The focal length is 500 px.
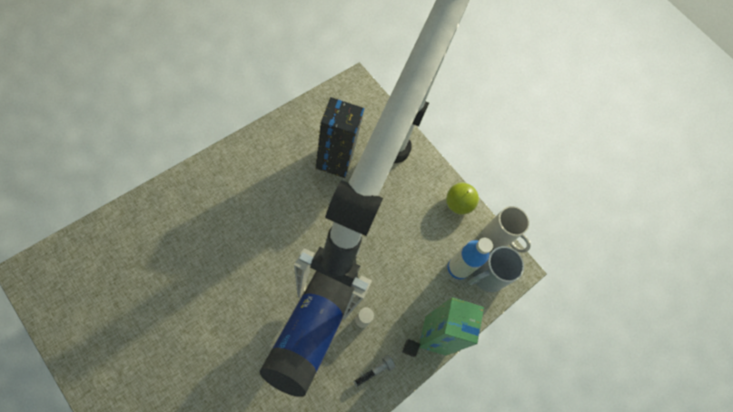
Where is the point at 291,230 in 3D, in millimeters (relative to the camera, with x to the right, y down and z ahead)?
(-174, 55, 1159)

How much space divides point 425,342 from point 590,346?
3.944 ft

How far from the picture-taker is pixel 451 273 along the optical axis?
45.77 inches

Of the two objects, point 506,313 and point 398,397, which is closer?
point 398,397

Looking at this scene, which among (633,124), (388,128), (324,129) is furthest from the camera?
(633,124)

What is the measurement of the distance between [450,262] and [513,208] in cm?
18.9

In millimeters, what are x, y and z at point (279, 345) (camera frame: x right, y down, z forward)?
(-148, 237, 856)

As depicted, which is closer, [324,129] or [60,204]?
[324,129]

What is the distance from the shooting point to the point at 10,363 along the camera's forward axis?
5.409 feet

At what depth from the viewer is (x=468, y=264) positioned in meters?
1.073

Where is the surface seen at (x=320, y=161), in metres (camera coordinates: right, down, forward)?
(-0.110, -0.104, 1.187)

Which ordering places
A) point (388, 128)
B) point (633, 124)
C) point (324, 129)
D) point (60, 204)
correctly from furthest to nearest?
point (633, 124) > point (60, 204) > point (324, 129) > point (388, 128)

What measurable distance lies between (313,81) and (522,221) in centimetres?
136.2

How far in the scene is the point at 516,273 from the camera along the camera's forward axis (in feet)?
3.687

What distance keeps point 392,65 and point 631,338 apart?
1.527 m

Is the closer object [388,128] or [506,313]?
[388,128]

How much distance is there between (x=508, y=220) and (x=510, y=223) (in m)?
0.012

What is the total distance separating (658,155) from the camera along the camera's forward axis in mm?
2349

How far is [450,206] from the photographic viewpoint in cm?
119.7

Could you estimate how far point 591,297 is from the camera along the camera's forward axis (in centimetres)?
203.1

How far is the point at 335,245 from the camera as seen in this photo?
741 mm

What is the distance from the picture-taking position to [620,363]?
194.4cm

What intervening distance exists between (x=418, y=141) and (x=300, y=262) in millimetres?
582
